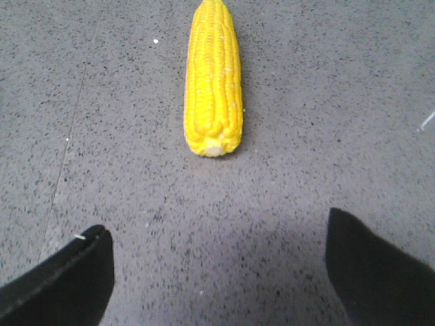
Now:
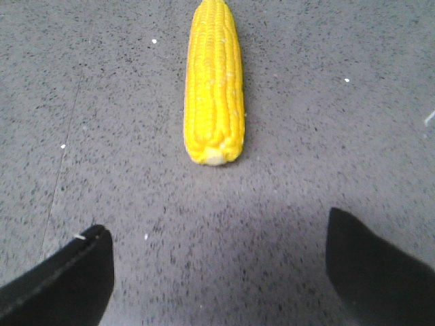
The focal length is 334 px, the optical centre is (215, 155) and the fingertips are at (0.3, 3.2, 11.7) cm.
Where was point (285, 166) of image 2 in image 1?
[283, 158]
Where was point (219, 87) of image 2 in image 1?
[218, 80]
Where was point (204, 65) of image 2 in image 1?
[204, 60]
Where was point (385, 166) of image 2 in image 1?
[379, 159]
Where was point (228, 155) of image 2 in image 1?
[226, 146]
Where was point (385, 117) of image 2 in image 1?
[379, 113]
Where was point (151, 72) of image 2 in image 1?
[152, 70]
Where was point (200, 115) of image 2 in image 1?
[200, 107]
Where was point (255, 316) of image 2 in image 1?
[253, 301]
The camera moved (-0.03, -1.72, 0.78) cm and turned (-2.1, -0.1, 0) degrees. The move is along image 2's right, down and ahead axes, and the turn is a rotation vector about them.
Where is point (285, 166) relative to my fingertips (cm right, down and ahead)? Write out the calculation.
In image 1: (283, 158)
Lens distortion: small
With the camera's turn undone = (283, 158) rotated by (2.1, 0.1, 0) degrees = (284, 146)
Disparity in y = 146 - 166 = -20 px
Pixels from centre = 146 - 155 = -9 px
Depth = (focal length · move down - pixels from centre · move ahead) / disparity = (334 · (-1.72) - (-9) · 0.78) / (-20) = (-574.48 - (-7.02)) / (-20) = -567.46 / (-20) = 28.4 cm
Right of the camera = (x - centre x) · depth / focal length = (285 - 215) · 28.4 / 334 = 6.0 cm
Down from the camera = (y - centre y) · depth / focal length = (166 - 155) · 28.4 / 334 = 0.9 cm
Offset = (right, down, depth) - fingertips = (6.0, 0.9, 28.4) - (0.3, 3.2, 11.7) = (5.7, -2.3, 16.7) cm
If I closed now, would that point be between the fingertips? no
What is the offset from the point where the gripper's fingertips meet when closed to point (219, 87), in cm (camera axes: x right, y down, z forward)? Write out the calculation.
In image 1: (218, 80)
Lens distortion: small
With the camera's turn undone = (218, 80) rotated by (2.1, 0.1, 0) degrees = (219, 67)
Disparity in y = 67 - 87 = -20 px
Pixels from centre = 67 - 155 = -88 px
Depth = (focal length · move down - pixels from centre · move ahead) / disparity = (334 · (-1.72) - (-88) · 0.78) / (-20) = (-574.48 - (-68.64)) / (-20) = -505.84 / (-20) = 25.3 cm
Right of the camera = (x - centre x) · depth / focal length = (219 - 215) · 25.3 / 334 = 0.3 cm
Down from the camera = (y - centre y) · depth / focal length = (87 - 155) · 25.3 / 334 = -5.2 cm
Offset = (right, down, depth) - fingertips = (0.3, -5.2, 25.3) - (0.3, 3.2, 11.7) = (0.0, -8.4, 13.6) cm
If I closed now, would that point be between the fingertips? no
